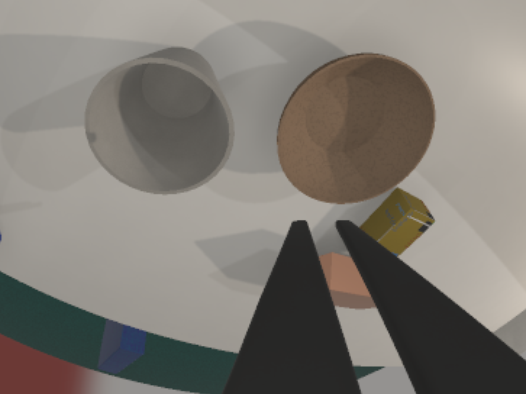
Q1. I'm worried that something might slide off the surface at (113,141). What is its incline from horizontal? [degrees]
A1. 80°.

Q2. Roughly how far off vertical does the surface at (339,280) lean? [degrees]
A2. 25°.

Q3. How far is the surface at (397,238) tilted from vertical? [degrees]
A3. 90°.

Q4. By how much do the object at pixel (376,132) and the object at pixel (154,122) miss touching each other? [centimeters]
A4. 4.0 centimetres.

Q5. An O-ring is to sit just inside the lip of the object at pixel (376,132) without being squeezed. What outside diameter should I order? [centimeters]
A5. 13.3 centimetres.

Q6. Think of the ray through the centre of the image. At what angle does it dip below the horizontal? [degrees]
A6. 49°.

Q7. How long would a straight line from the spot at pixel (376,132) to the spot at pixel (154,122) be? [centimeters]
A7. 20.0 centimetres.

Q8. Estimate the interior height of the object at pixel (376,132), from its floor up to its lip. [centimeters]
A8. 4.0 centimetres.

